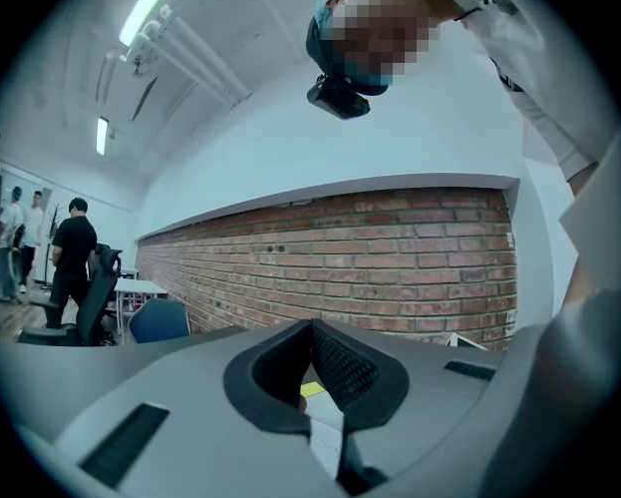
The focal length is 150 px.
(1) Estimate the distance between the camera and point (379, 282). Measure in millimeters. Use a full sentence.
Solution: As far as I can tell, point (379, 282) is 554 mm from the camera.
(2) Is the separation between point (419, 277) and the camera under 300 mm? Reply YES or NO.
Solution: NO.
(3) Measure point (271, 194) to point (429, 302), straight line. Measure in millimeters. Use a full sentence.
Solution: The distance of point (271, 194) from point (429, 302) is about 806 mm.
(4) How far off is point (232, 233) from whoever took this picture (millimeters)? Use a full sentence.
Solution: Looking through the camera, point (232, 233) is about 941 mm away.
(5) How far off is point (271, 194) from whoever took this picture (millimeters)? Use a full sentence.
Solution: The distance between the camera and point (271, 194) comes out to 671 mm.
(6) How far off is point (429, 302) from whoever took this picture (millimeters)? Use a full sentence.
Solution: The depth of point (429, 302) is 466 mm.
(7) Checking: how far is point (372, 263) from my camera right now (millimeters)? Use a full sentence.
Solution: From where the picture was taken, point (372, 263) is about 579 mm away.
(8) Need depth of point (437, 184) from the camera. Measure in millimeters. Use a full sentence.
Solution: The camera sees point (437, 184) at a depth of 463 mm.
